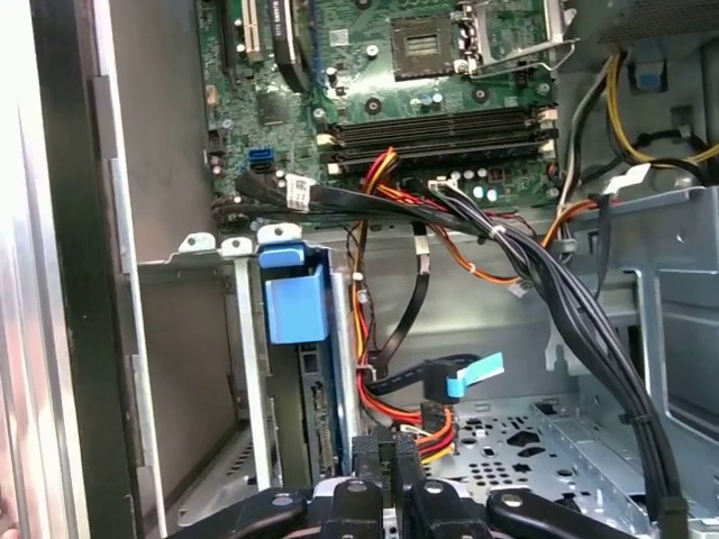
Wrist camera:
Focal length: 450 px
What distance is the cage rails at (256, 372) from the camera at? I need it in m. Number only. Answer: 0.183
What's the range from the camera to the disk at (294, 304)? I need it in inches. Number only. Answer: 7.0
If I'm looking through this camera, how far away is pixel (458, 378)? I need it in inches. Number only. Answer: 8.2
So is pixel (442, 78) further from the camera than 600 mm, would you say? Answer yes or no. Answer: no
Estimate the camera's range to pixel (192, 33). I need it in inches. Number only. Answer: 12.3
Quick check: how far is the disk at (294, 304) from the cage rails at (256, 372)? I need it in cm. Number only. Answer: 3.3
